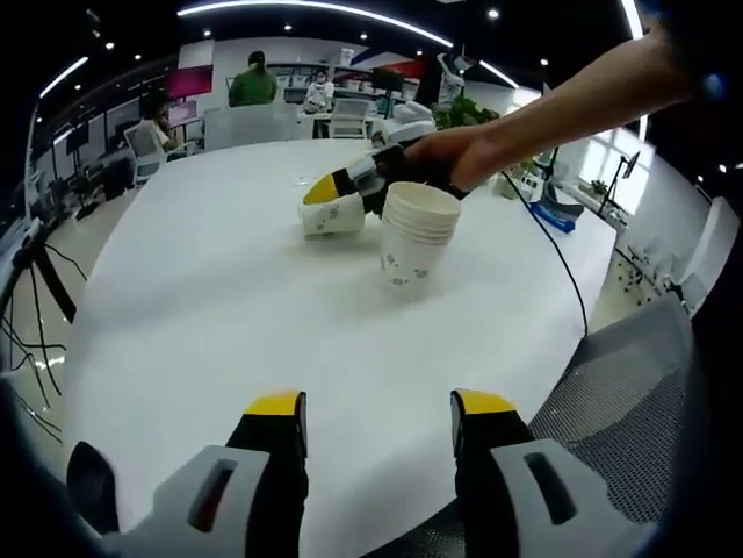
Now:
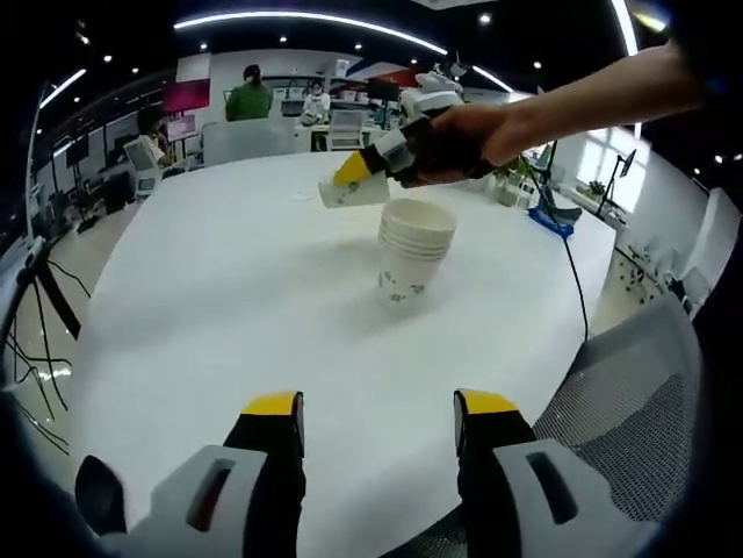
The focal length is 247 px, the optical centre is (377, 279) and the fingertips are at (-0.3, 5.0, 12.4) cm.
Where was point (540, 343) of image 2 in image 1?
[539, 337]
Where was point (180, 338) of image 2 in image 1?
[178, 323]
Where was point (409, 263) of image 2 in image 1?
[412, 246]
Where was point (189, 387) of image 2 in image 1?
[187, 373]
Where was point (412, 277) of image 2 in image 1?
[416, 261]
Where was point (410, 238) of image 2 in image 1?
[414, 220]
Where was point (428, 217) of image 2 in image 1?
[433, 200]
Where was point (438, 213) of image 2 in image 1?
[443, 196]
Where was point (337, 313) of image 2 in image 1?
[337, 297]
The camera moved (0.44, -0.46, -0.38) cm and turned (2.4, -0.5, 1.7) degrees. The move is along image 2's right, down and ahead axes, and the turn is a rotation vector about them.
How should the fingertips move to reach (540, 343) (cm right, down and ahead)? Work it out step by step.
Same point in image 1: (539, 337)
Lens distortion: too large to triangulate
Depth ≈ 26.2 cm
Right of the camera ≈ 21.3 cm
Down from the camera ≈ 8.4 cm
Offset = (right, down, depth) − fingertips = (21.3, 8.4, 26.2) − (-0.3, 5.0, 12.4) = (21.6, 3.4, 13.8) cm
Between the fingers? no
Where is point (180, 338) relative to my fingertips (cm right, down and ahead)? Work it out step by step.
Same point in image 1: (178, 323)
Lens distortion: too large to triangulate
Depth ≈ 19.9 cm
Right of the camera ≈ -21.5 cm
Down from the camera ≈ 6.5 cm
Offset = (right, down, depth) − fingertips = (-21.5, 6.5, 19.9) − (-0.3, 5.0, 12.4) = (-21.2, 1.5, 7.5) cm
Between the fingers? no
